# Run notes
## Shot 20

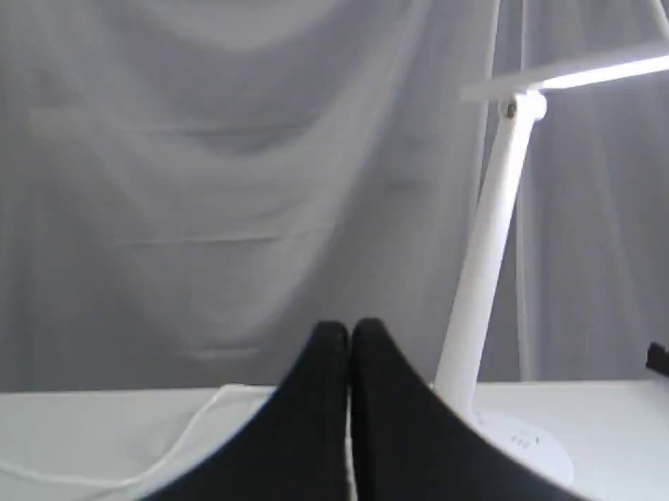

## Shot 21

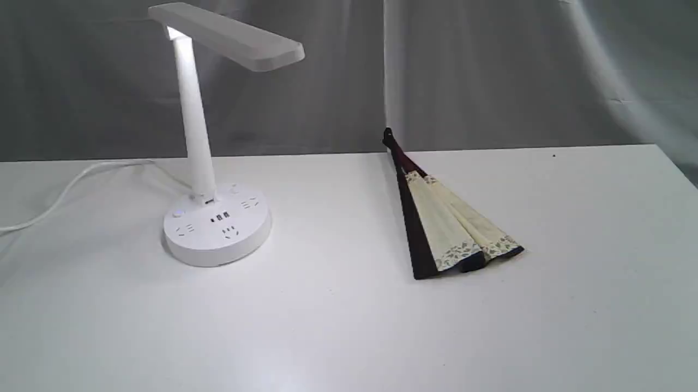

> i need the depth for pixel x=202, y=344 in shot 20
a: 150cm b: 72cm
a
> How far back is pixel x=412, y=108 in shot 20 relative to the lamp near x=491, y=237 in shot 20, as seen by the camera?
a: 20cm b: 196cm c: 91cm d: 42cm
c
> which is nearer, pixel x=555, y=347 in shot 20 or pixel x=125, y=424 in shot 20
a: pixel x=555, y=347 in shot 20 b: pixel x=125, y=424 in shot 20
b
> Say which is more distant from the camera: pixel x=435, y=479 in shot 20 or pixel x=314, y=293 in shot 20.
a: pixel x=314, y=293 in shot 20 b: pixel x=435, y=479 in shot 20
a
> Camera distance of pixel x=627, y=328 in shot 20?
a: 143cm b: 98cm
a
